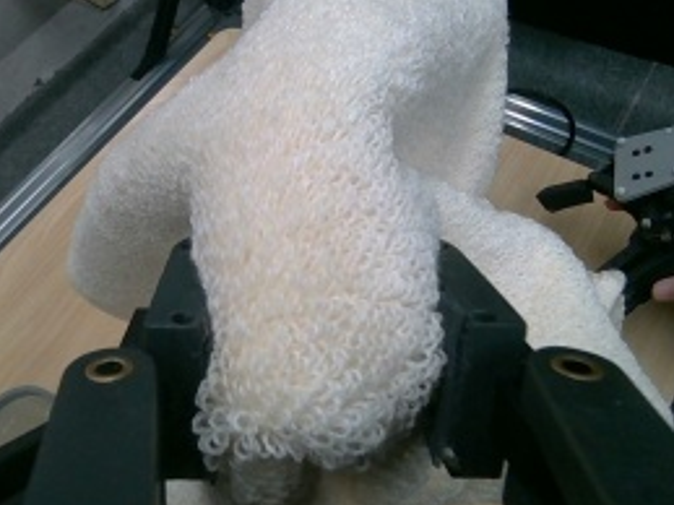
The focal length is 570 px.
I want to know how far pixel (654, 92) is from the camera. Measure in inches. 59.7 in
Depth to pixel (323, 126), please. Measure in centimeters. 8.6 cm
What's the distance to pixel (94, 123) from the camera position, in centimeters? 140.7 cm
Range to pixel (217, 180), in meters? 0.087 m
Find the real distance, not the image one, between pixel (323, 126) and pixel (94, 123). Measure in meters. 1.501 m
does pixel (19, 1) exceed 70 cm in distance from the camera Yes
